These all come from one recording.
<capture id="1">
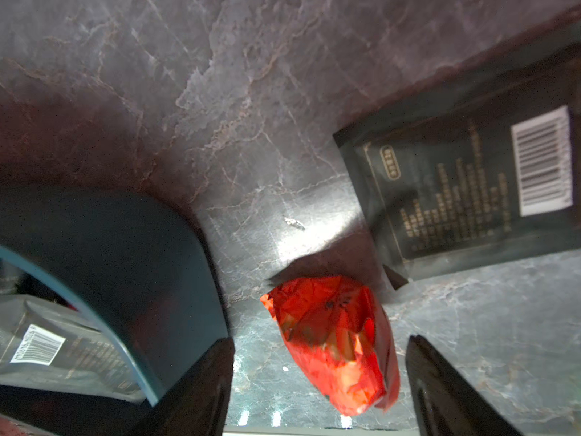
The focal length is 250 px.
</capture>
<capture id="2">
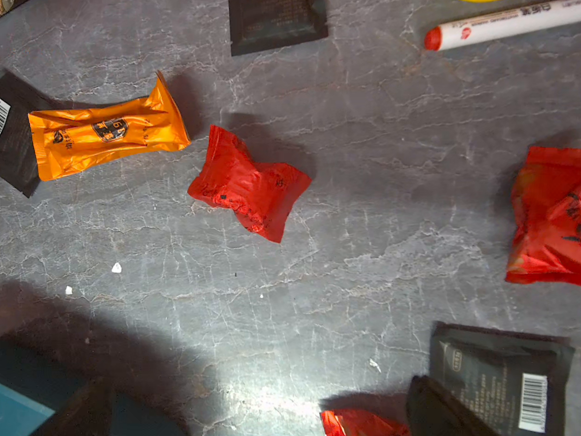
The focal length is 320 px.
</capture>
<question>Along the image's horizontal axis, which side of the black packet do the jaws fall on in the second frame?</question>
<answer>left</answer>
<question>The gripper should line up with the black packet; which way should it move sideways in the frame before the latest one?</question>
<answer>right</answer>
